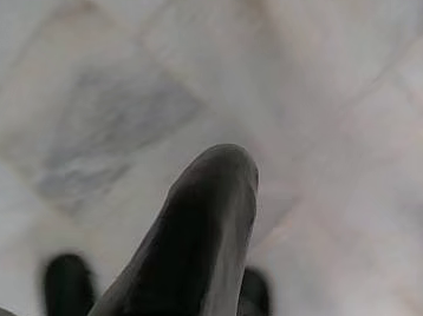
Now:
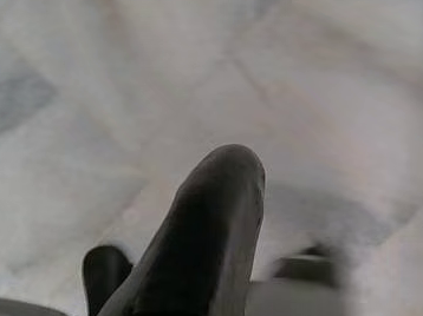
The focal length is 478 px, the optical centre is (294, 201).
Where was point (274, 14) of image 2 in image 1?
out of view
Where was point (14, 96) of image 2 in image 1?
[158, 110]
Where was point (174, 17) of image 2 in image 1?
[329, 32]
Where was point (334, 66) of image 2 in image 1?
out of view
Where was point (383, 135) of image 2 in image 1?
out of view
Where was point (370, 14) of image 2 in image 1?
out of view
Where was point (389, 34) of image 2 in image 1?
out of view
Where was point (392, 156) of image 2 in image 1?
out of view
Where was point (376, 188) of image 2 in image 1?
out of view
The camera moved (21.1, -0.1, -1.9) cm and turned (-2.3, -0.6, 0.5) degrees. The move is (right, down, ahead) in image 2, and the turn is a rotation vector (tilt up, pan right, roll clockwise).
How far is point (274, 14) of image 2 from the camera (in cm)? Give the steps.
In image 1: out of view, so can't triangulate
Depth by eye ≈ 62.2 cm
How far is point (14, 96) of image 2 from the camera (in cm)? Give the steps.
In image 1: (158, 110)
Lens distortion: small
Without the rotation = (158, 110) rotated by (2.3, 0.6, -0.5) degrees = (161, 91)
Disparity in x = 161 - 14 = 147 px
Pixels from centre = 161 - 294 = -133 px
Depth = (focal length × move right - pixels from centre × move ahead) / disparity = (478 × 21.1 - (-133) × (-1.9)) / 147 = (10085.8 - 252.7) / 147 = 9833.1 / 147 = 66.9 cm
